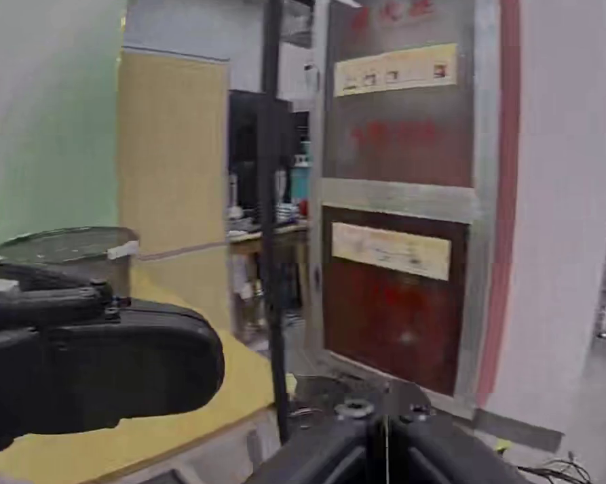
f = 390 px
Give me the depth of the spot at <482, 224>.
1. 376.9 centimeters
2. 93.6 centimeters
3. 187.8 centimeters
2
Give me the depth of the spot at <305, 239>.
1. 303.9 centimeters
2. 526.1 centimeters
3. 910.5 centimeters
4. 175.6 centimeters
4
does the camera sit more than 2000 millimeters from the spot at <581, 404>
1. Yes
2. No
2
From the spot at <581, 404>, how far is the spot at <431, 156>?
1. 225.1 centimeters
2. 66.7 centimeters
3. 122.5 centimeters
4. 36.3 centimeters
3
